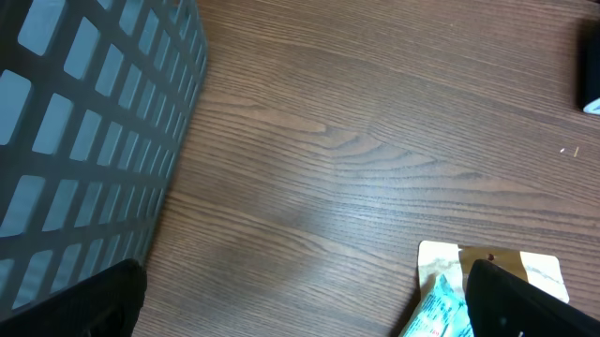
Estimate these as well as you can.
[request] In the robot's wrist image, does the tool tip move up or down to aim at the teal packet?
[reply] down
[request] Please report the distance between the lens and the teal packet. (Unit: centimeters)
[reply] 29.6 cm
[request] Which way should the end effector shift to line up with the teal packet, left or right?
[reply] right
